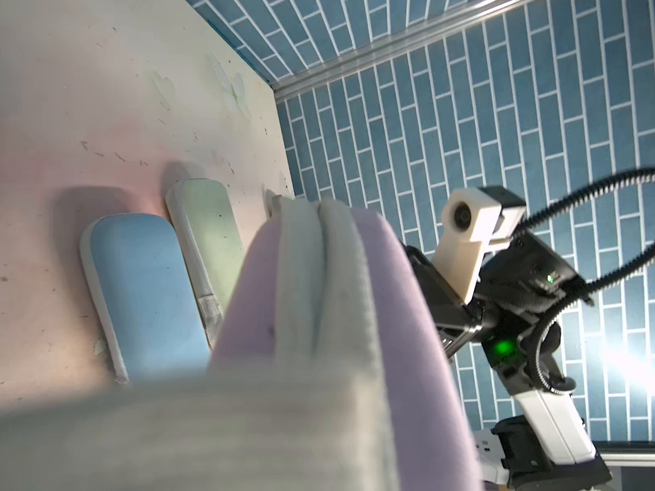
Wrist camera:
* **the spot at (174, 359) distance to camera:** 229 millimetres.
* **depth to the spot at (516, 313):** 252 millimetres.
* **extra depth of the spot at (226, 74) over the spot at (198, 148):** 113 millimetres.
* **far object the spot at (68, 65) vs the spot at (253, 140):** The spot at (253, 140).
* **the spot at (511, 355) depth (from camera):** 272 millimetres.
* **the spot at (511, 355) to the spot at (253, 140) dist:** 521 millimetres.
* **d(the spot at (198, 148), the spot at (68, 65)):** 147 millimetres.
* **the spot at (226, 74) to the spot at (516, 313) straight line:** 542 millimetres.
